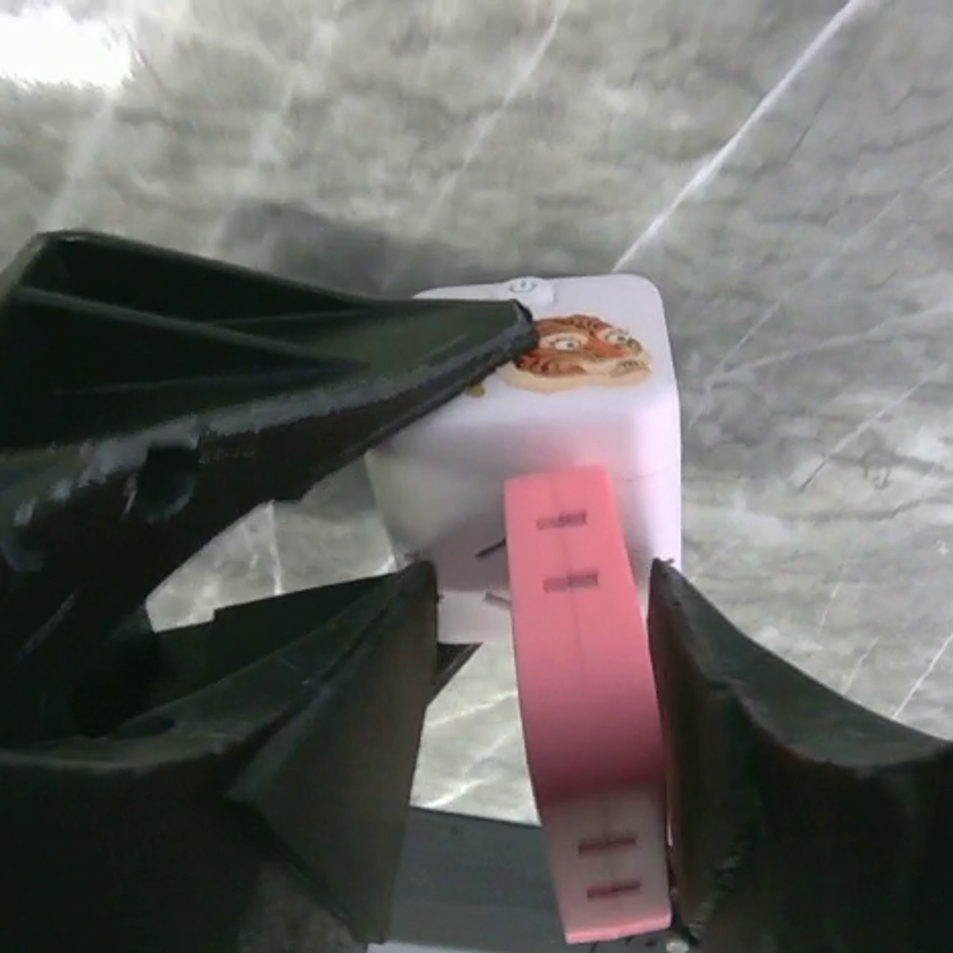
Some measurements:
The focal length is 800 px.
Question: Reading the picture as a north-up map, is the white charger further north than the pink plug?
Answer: Yes

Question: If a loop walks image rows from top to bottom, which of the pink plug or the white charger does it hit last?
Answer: The pink plug

